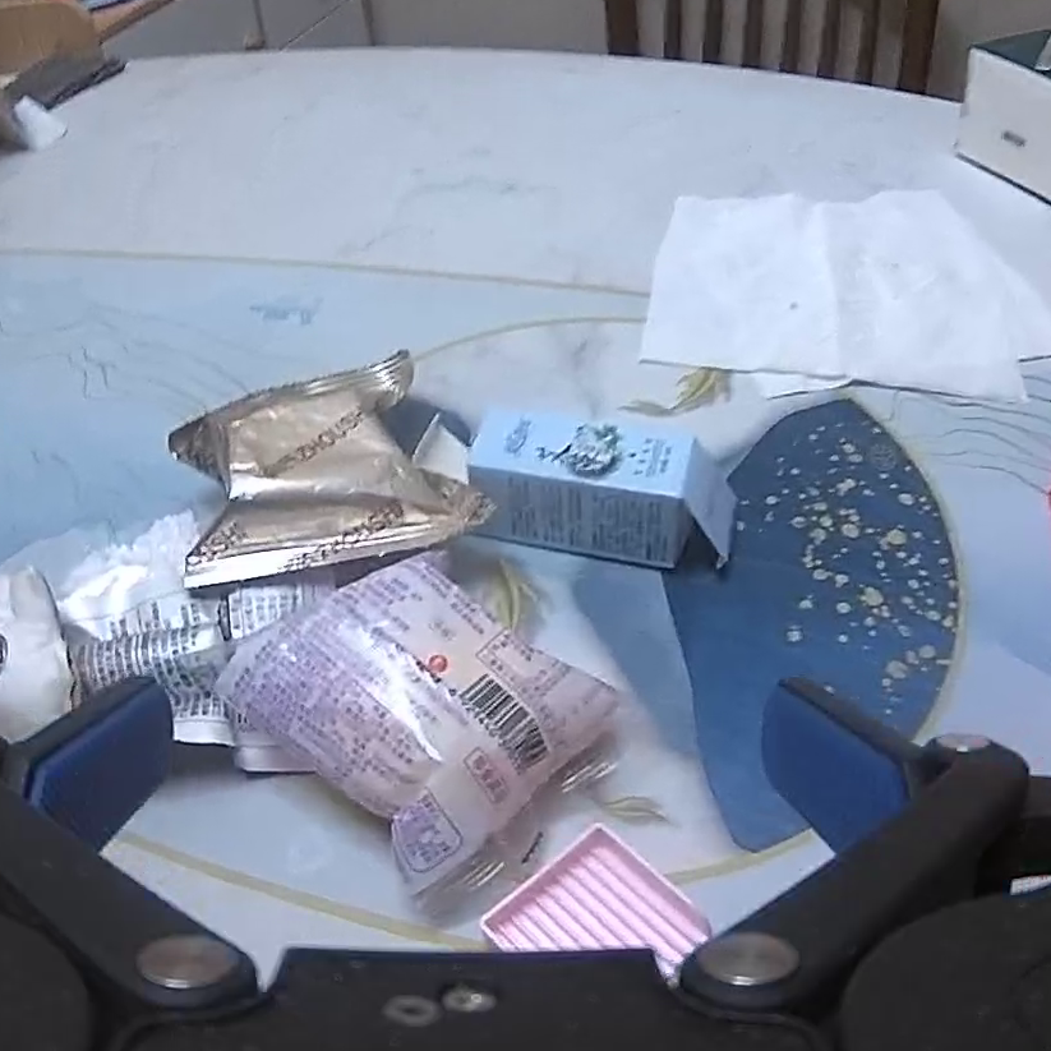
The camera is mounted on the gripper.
<question>A hand reaching in from which edge of the photo is more likely to knock the gold foil packet at pixel (312,499), left or right?
(a) right (b) left</question>
<answer>b</answer>
<question>After mirroring the image top-to-bottom, is the crumpled white wrapper on the right or left side?
(a) left (b) right</question>
<answer>a</answer>
